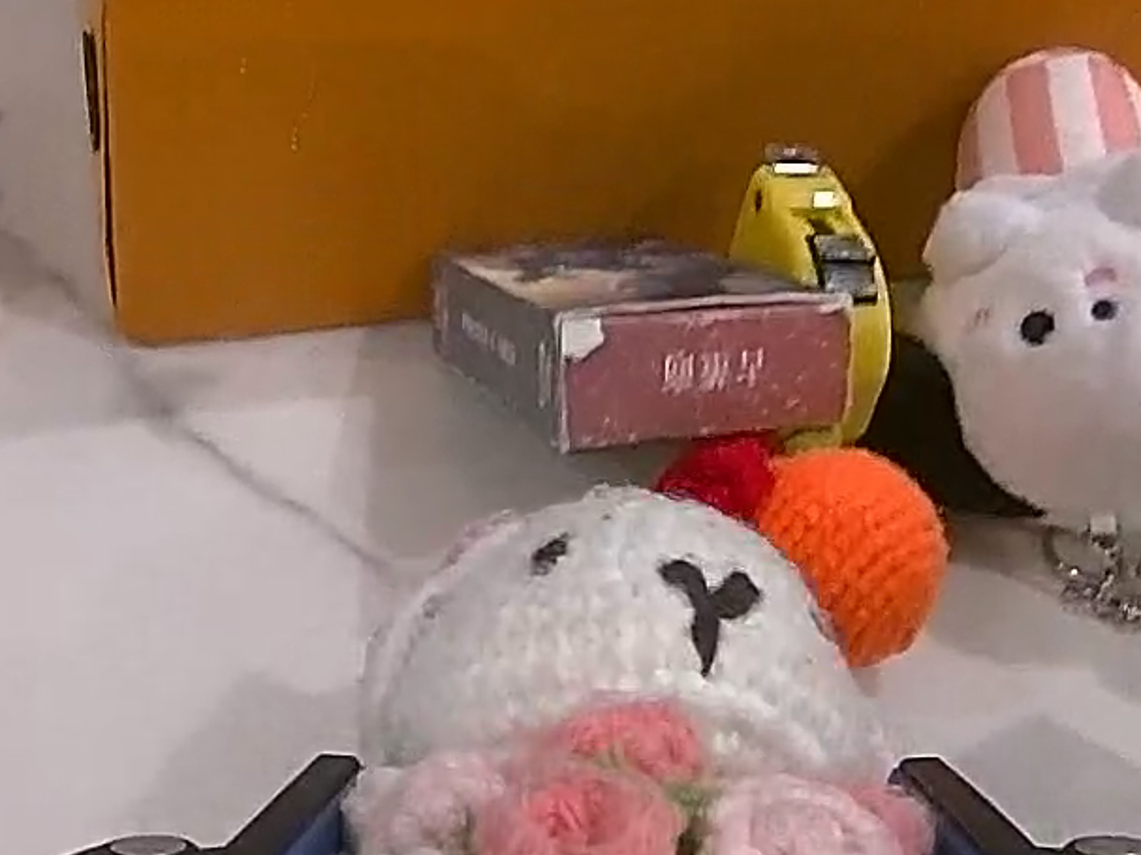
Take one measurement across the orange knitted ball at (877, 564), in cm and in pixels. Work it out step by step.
Actual size ≈ 3.7 cm
Endpoints: (801, 454), (922, 628)
Size in pixels = √((922 - 801)² + (628 - 454)²) = 212 px
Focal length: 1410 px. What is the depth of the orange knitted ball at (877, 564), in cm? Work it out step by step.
Distance from the camera = focal length · actual size / size in pixels = 1410 · 3.7 / 212 = 24.6 cm
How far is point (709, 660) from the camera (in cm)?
13.9
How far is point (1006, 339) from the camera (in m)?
0.27
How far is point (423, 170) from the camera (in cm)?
28.9
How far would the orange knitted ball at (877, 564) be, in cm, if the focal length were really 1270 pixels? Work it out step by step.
Distance from the camera = focal length · actual size / size in pixels = 1270 · 3.7 / 212 = 22.2 cm
